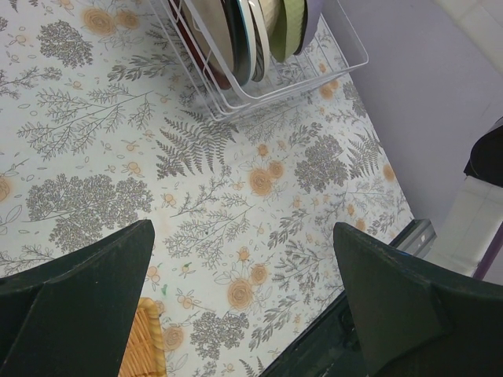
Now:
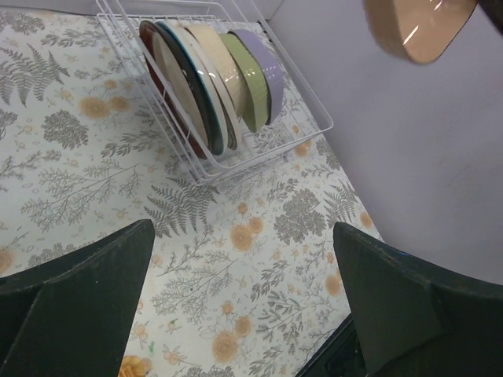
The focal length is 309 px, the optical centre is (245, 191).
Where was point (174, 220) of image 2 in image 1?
[189, 157]
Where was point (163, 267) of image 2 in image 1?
[176, 207]
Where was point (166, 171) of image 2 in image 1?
[180, 103]
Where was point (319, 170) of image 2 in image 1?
[344, 116]
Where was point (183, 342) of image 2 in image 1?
[197, 286]
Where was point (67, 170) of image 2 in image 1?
[70, 93]
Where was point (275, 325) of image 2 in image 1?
[291, 275]
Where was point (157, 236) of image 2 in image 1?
[170, 174]
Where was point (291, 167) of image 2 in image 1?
[315, 110]
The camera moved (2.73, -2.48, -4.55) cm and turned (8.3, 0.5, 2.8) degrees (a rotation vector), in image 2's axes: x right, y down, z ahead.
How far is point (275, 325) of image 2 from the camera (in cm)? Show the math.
Same point in image 1: (291, 275)
Lens distortion: small
Without the rotation = (291, 275) rotated by (-8.3, -0.5, -2.8) degrees = (296, 323)
Shift in x = 296 - 275 = 21 px
Pixels from centre = 296 - 245 = 51 px
Depth = (focal length × move right - pixels from centre × move ahead) / shift = (309 × 2.73 - 51 × (-4.55)) / 21 = (843.57 - (-232.05)) / 21 = 1075.62 / 21 = 51.2 cm
